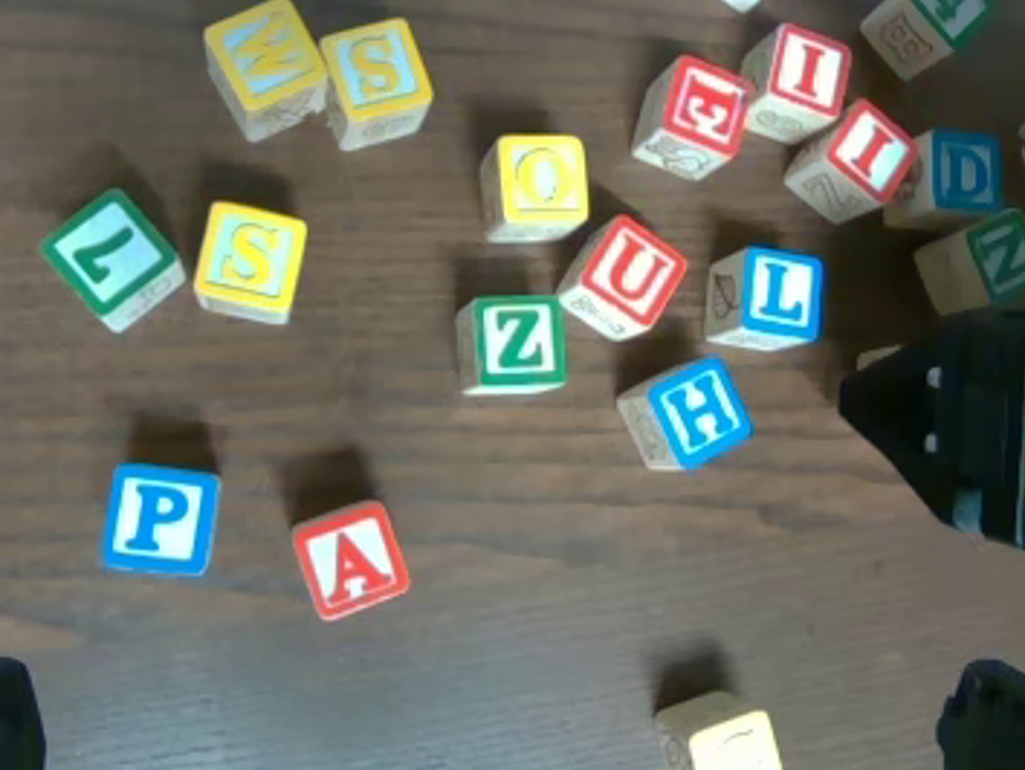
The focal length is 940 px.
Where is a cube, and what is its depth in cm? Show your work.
Location: (762, 308)
Endpoints: (707, 298), (820, 298)
Size in the image = 820 - 707 = 113 px
True size ≈ 4.0 cm
Distance = focal length · true size / size in the image = 940 · 4.0 / 113 = 33.3 cm
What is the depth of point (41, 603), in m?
0.298
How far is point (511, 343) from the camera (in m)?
0.308
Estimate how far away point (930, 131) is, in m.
0.352
